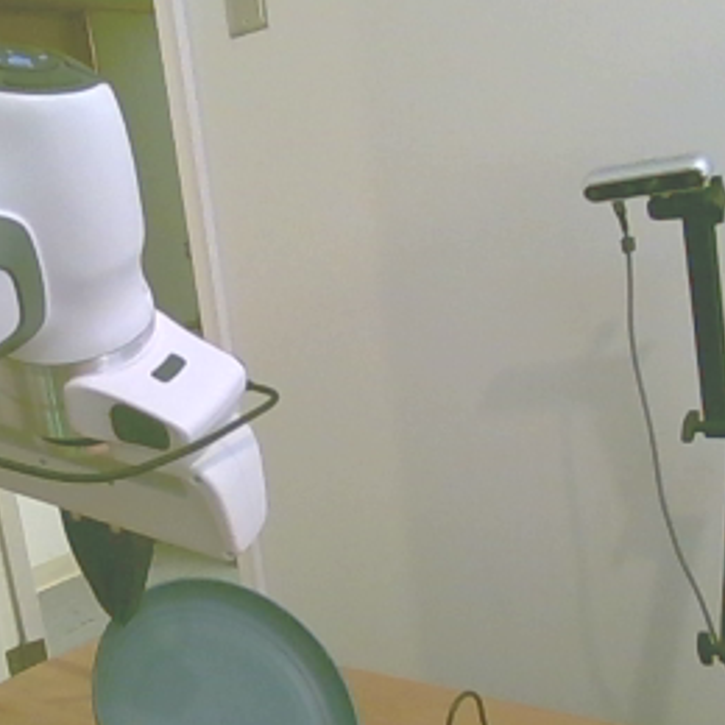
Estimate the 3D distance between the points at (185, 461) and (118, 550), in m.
0.118
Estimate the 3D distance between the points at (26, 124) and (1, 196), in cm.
3.2
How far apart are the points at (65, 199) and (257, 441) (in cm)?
16.5
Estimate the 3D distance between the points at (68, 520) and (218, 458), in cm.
13.7
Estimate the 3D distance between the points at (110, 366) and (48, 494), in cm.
12.3
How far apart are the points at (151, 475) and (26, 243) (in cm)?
15.5
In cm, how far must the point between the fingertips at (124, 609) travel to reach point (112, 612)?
1.1
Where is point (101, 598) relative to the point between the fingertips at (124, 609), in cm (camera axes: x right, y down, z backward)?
-1.1, -0.9, 1.7
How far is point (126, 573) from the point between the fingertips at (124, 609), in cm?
5.3
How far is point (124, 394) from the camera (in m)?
0.535
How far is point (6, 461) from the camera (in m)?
0.627
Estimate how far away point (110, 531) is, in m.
0.637
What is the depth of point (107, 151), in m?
0.480
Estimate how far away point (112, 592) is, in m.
0.674
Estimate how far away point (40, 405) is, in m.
0.544
